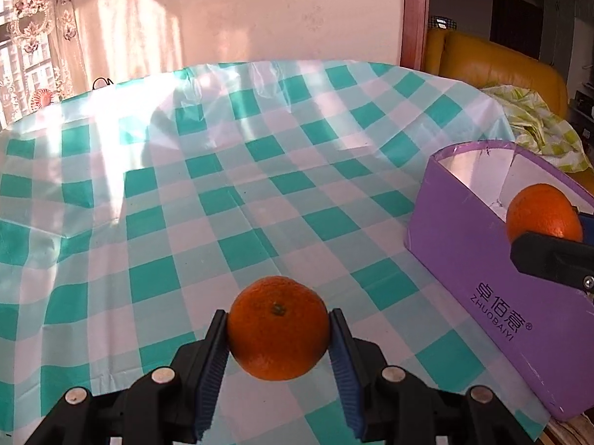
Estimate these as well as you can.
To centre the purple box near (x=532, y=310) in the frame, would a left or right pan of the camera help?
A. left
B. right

B

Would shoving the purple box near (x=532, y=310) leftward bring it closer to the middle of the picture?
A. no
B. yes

B

